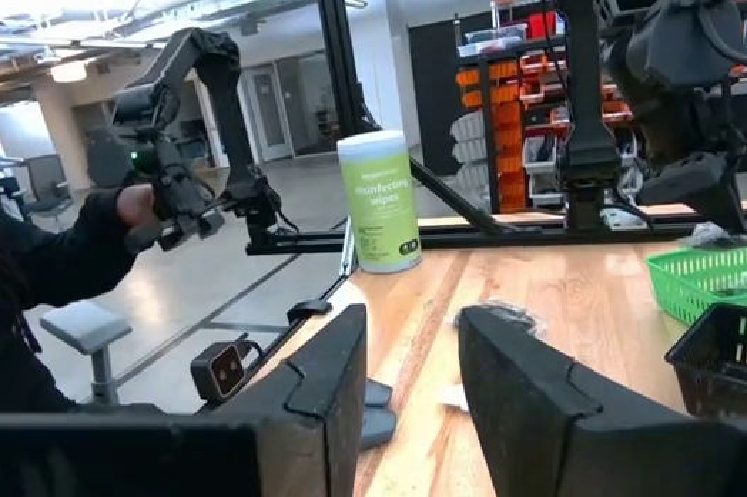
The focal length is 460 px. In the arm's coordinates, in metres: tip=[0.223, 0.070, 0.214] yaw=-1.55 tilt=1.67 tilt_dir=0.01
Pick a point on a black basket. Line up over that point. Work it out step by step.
Black basket: at (744, 355)
Going straight down, the gripper lands: below the picture
Offset right in the picture ≈ 0.277 m
Offset up in the picture ≈ 0.245 m
Picture right, in the arm's axes = (cos(yaw), sin(yaw)) = (cos(-1.55), sin(-1.55)) = (0.021, -1.000)
Picture up, in the arm's axes = (-sin(yaw), cos(yaw)) = (1.000, 0.021)
Move = offset right × picture right + offset up × picture up = 0.277 × (0.021, -1.000) + 0.245 × (1.000, 0.021) = (0.251, -0.272) m
Target = tip + move = (0.223, 0.070) + (0.251, -0.272) = (0.474, -0.202) m
Distance to move = √(0.251² + (-0.272)²) = 0.370 m
Lined up before moving (within 0.02 m)? 0.370 ≥ 0.02, so no
